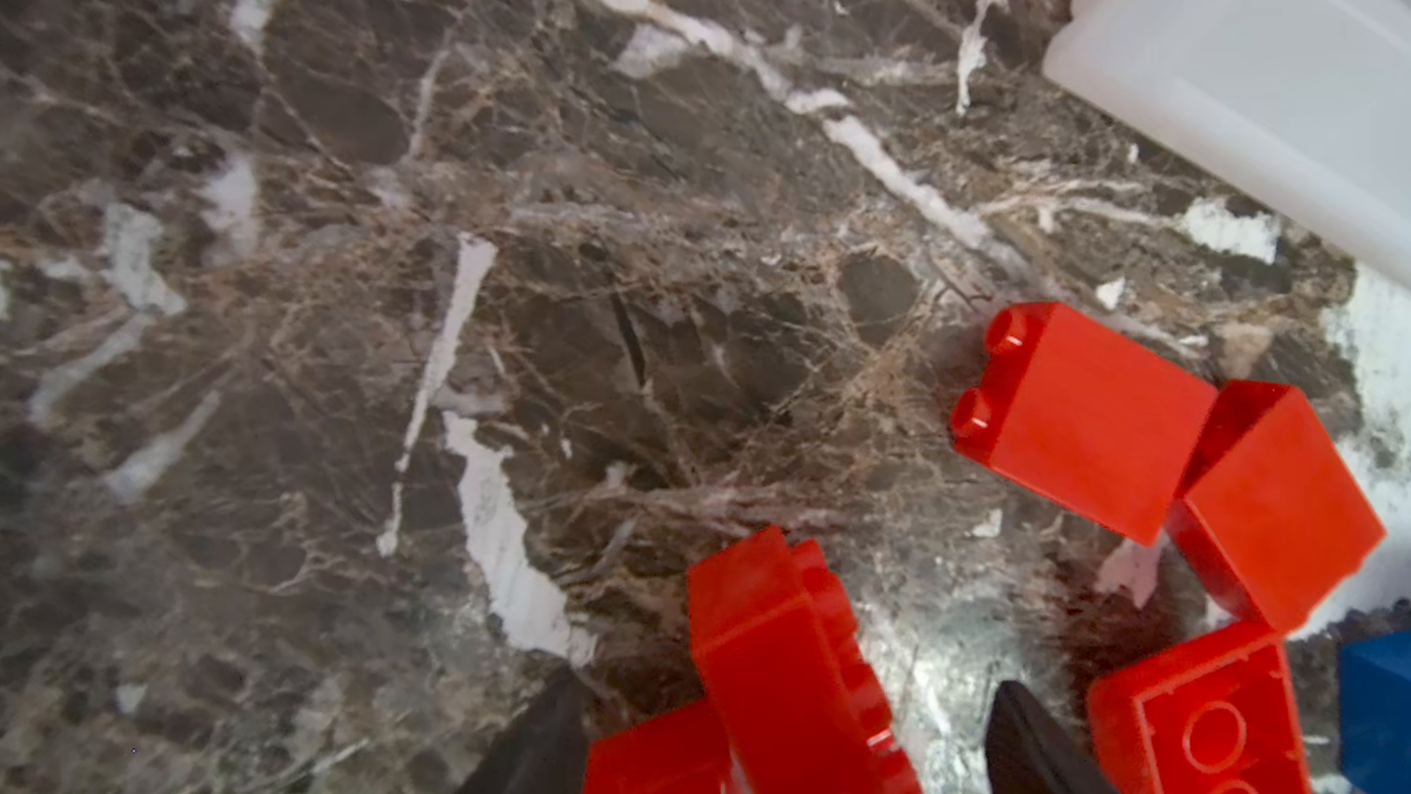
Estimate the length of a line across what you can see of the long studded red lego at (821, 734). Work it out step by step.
Real span ≈ 2.5 cm
Edges: (742, 765), (889, 708)
Apparent span = √((889 - 742)² + (765 - 708)²) = 158 px
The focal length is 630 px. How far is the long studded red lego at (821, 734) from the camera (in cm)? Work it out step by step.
Distance from the camera = focal length · real span / apparent span = 630 · 2.5 / 158 = 10.0 cm
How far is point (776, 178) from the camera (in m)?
0.121
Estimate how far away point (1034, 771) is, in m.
0.077
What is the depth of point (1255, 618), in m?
0.131
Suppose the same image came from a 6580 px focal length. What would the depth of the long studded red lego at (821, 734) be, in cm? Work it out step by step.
Distance from the camera = focal length · real span / apparent span = 6580 · 2.5 / 158 = 104.1 cm
